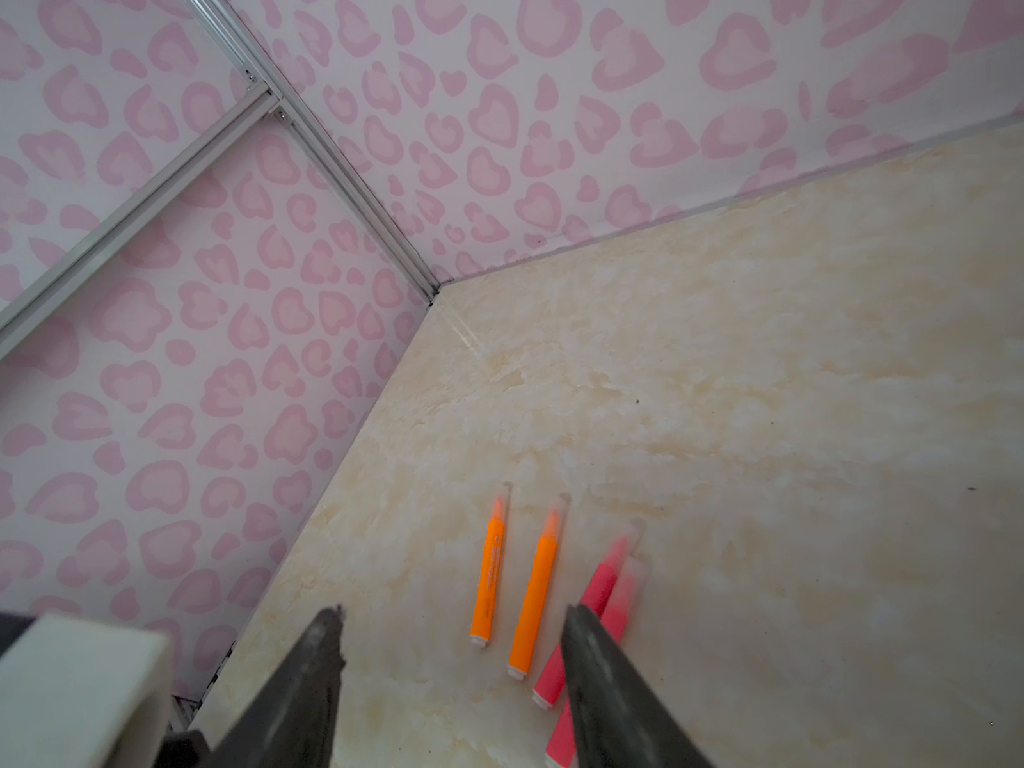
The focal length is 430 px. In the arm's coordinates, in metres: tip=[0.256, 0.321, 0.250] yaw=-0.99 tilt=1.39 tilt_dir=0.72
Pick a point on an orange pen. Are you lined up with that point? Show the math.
Orange pen: pixel (548, 542)
Spot straight below the gripper: below the picture
Error right in the picture ~ -0.065 m
Error up in the picture ~ 0.155 m
Picture right, in the arm's axes = (cos(yaw), sin(yaw)) = (cos(-0.99), sin(-0.99)) = (0.549, -0.836)
Picture up, in the arm's axes = (-sin(yaw), cos(yaw)) = (0.836, 0.549)
Move = error right * picture right + error up * picture up = -0.065 * (0.549, -0.836) + 0.155 * (0.836, 0.549) = (0.094, 0.139) m
Goal = tip + move = (0.256, 0.321) + (0.094, 0.139) = (0.350, 0.460) m
Distance to move = sqrt(0.094**2 + 0.139**2) = 0.168 m
Lined up (within 0.02 m)? 0.168 >= 0.02, so no
